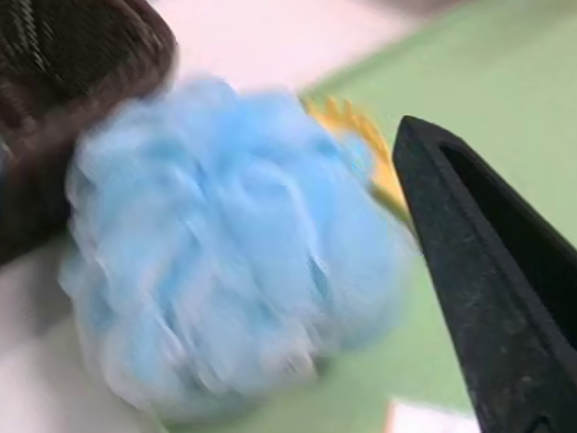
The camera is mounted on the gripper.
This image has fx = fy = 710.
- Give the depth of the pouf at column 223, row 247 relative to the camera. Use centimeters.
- About 24.1 centimeters
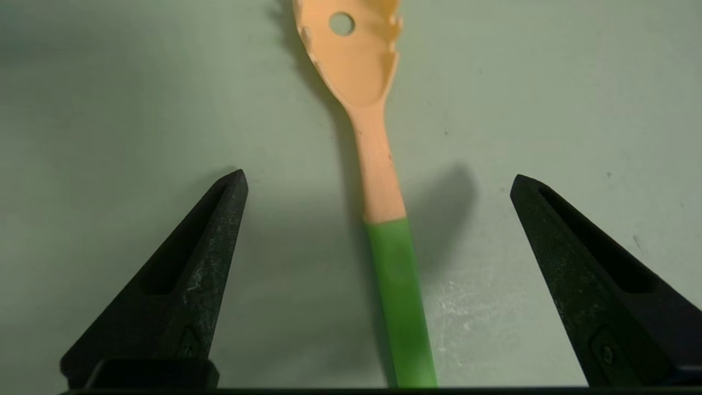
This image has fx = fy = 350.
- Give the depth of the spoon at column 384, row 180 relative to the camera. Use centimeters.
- About 11.7 centimeters
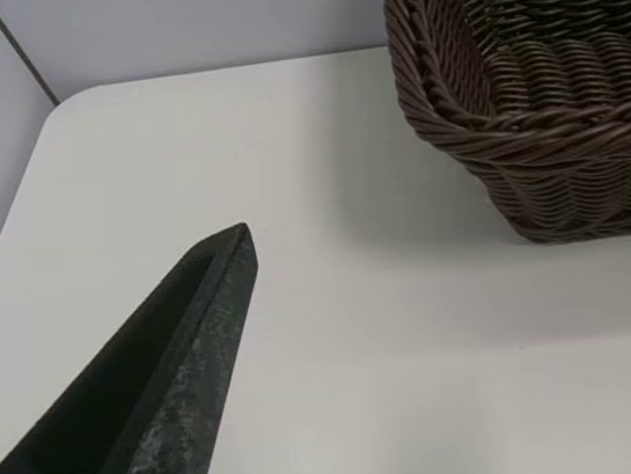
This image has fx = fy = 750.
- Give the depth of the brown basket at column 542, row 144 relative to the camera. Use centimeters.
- About 22.8 centimeters
